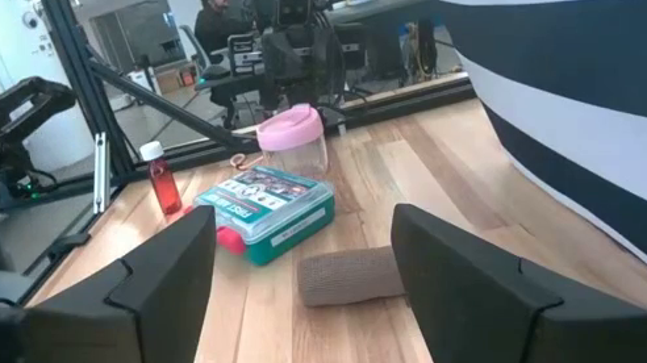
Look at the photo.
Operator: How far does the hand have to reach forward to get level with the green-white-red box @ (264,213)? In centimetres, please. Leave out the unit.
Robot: 29.6
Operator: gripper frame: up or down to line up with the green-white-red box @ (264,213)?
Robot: down
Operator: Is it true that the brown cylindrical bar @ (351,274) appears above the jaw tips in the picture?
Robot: no
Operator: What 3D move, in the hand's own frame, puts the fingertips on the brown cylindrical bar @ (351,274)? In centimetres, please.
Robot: right 6.0, down 16.2, forward 19.0
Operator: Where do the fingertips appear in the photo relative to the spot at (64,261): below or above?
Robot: above
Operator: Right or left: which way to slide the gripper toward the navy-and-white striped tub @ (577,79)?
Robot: right
